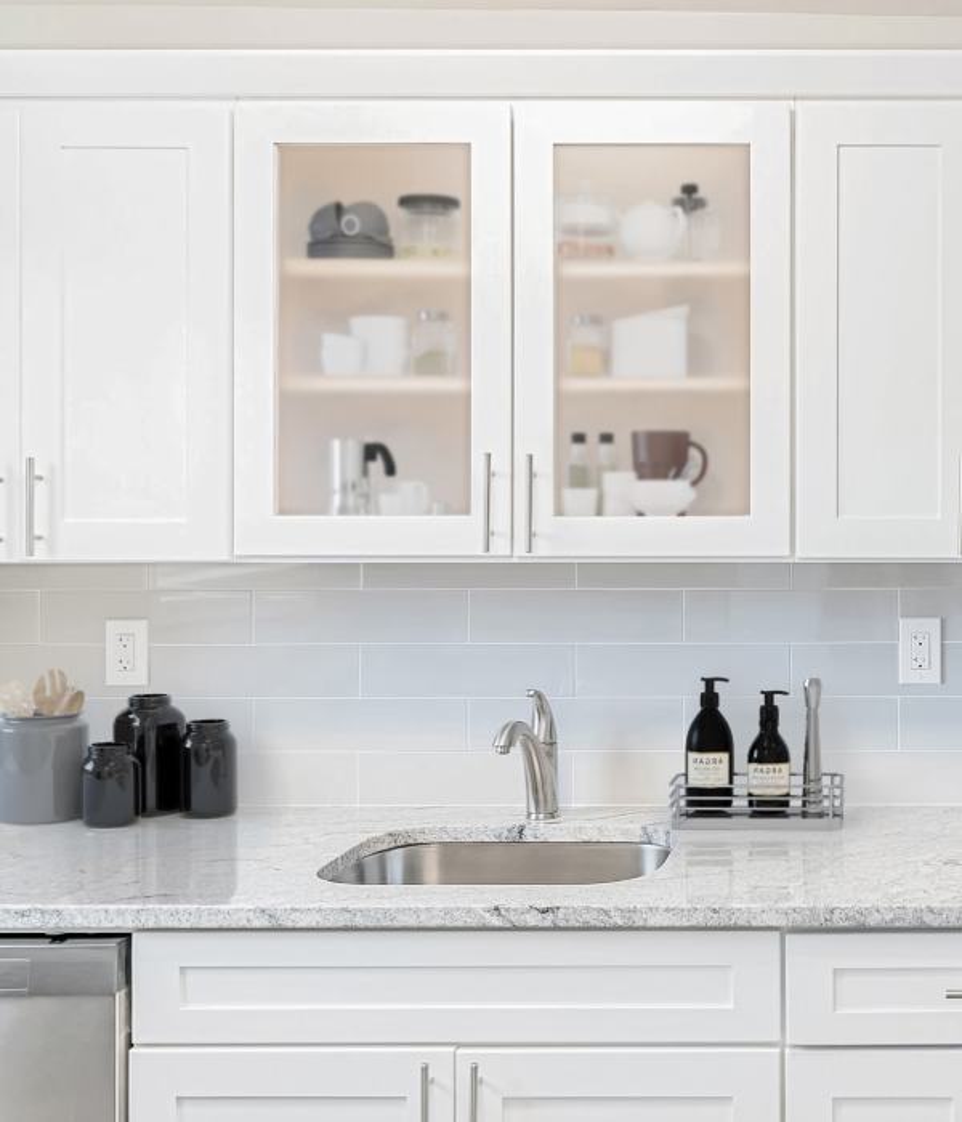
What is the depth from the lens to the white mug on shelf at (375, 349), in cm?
214.8
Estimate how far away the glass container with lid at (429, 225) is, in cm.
213.3
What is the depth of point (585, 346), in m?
2.131
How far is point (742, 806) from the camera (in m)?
2.227
